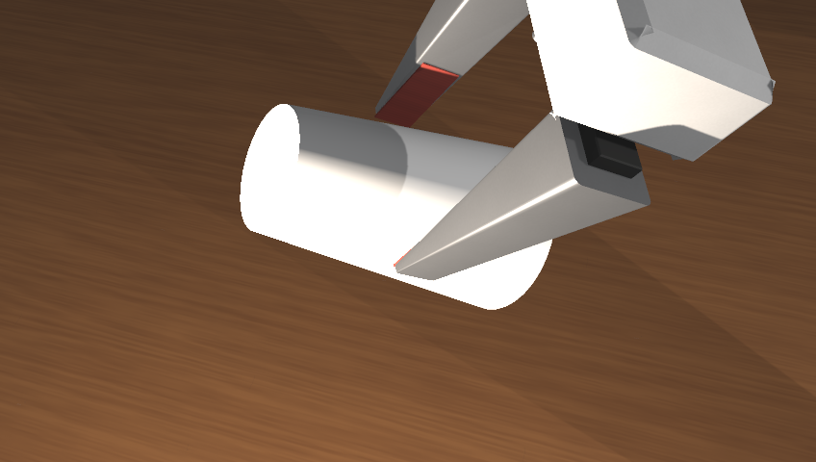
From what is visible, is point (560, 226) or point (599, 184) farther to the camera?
point (560, 226)

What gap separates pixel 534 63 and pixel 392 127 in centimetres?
83.3

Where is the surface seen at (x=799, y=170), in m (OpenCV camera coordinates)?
(0.399, -0.061, 1.035)

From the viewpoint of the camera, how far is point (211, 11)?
1323 mm

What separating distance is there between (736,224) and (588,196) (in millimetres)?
713

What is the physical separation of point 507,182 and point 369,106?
82.6cm

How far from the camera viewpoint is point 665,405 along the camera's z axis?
31.73 inches

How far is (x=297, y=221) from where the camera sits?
0.38 m

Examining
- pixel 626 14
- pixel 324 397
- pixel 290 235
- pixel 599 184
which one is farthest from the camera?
pixel 324 397

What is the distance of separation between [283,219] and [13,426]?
0.53m

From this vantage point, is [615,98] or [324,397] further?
[324,397]

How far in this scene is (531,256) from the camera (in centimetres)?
41.5

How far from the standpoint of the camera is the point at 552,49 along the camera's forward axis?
29.9cm

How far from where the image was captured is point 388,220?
0.39 m

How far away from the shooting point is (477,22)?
0.39 metres

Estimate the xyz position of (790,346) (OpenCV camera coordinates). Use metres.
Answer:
(0.321, 0.097, 0.851)

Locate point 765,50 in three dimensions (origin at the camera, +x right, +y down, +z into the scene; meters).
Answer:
(0.429, -0.216, 1.216)

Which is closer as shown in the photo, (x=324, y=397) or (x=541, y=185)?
(x=541, y=185)

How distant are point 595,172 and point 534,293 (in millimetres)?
607

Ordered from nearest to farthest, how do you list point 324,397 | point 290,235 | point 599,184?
point 599,184 < point 290,235 < point 324,397

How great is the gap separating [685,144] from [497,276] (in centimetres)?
12.3

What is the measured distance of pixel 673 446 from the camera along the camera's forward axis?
776mm

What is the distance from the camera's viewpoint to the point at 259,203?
39.0cm
